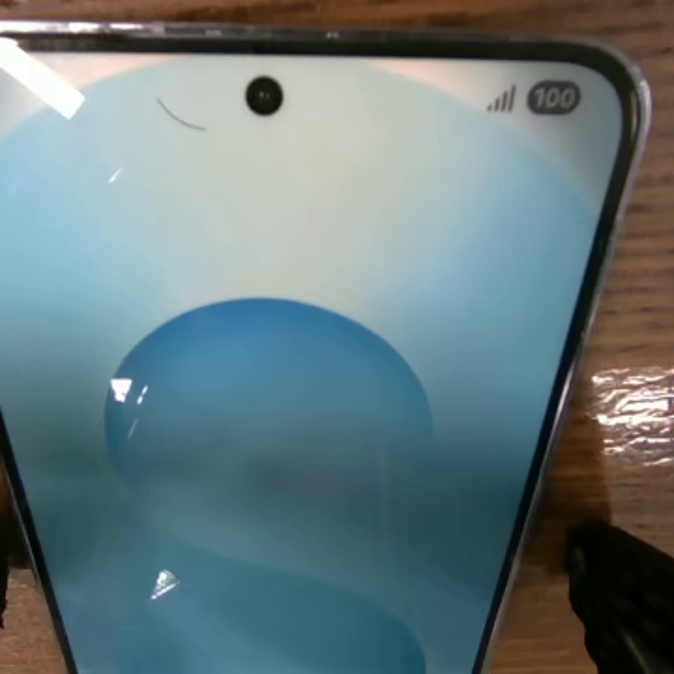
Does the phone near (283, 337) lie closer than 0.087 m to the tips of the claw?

Yep.

